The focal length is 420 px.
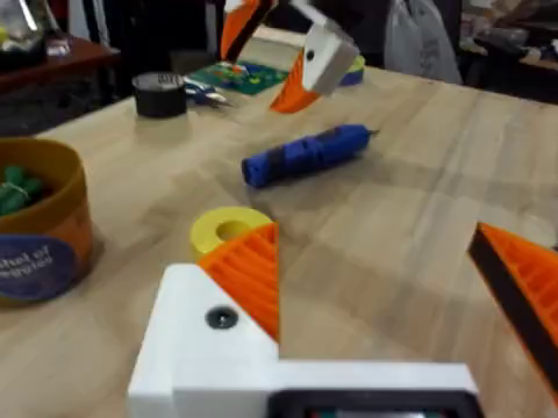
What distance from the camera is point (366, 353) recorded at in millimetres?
339

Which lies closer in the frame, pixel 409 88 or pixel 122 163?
pixel 122 163

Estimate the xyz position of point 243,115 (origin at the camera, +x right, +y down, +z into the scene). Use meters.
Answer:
(-0.061, -0.160, 0.725)

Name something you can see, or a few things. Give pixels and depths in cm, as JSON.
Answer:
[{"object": "bucket", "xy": [7, 221], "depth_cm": 30.2}]

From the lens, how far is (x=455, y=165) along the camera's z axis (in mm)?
606

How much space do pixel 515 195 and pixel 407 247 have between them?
0.664ft

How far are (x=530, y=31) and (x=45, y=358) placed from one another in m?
2.12

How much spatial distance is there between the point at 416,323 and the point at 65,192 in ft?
1.02

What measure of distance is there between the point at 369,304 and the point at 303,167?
0.23 metres

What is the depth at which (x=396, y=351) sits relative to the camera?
34.2 cm

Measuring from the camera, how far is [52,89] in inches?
127.98

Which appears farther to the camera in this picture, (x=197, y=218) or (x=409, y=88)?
(x=409, y=88)

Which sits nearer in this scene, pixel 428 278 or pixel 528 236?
pixel 428 278

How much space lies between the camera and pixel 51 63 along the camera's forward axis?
1241 mm

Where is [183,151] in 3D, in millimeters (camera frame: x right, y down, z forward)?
(-138, -83, 609)

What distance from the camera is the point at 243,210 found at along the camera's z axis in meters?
0.47

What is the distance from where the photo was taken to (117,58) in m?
1.37

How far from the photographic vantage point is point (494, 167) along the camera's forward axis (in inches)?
23.82
